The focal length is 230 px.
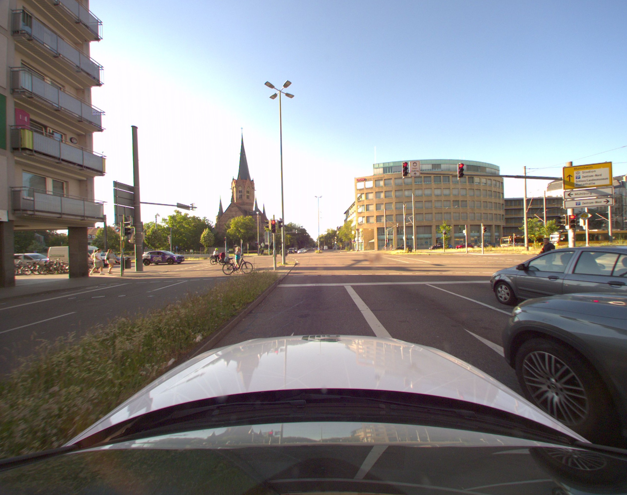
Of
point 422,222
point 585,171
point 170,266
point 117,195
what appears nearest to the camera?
point 585,171

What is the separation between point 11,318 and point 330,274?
10407 millimetres

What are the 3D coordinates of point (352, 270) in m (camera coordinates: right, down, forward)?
(2.08, 1.41, 13.99)

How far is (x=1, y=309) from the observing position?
23.4ft

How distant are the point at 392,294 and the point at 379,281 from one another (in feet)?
8.26

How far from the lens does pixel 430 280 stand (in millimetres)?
9674

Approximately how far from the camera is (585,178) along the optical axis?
1364 cm

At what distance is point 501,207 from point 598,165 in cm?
7490

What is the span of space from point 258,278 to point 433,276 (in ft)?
26.1

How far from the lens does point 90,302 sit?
7556mm

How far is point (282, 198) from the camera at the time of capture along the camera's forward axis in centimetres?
1896

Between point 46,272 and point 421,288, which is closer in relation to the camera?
point 421,288

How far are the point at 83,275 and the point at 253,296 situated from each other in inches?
598

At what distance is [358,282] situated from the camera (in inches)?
380

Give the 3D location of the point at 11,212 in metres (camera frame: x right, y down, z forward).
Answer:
(-14.28, -1.56, 10.94)

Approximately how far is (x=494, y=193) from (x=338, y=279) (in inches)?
3283

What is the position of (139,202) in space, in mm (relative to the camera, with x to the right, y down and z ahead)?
(-14570, -3488, 19202)

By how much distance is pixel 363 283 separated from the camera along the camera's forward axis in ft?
30.9

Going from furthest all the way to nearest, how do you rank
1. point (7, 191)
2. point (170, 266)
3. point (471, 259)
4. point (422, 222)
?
point (422, 222) > point (170, 266) > point (471, 259) > point (7, 191)

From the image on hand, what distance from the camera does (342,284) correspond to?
29.8 feet

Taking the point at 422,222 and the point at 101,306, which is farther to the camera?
the point at 422,222

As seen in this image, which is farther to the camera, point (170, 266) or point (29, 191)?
point (170, 266)

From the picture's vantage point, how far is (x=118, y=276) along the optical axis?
15.1 meters
